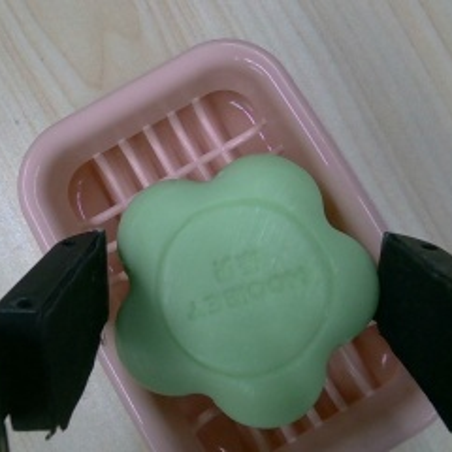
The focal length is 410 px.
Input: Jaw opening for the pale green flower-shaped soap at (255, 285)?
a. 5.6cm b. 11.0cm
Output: a. 5.6cm
